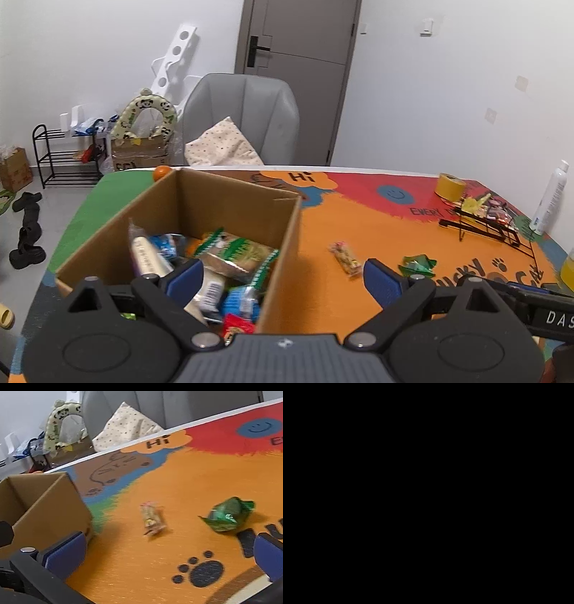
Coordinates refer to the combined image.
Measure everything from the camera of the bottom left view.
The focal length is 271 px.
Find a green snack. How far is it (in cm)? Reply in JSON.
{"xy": [227, 515], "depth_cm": 28.0}
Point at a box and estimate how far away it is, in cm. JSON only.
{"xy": [45, 502], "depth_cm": 28.0}
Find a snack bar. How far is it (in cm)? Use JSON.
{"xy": [153, 518], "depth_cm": 33.8}
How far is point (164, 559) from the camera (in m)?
0.29
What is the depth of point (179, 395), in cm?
102.6
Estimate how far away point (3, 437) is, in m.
2.00
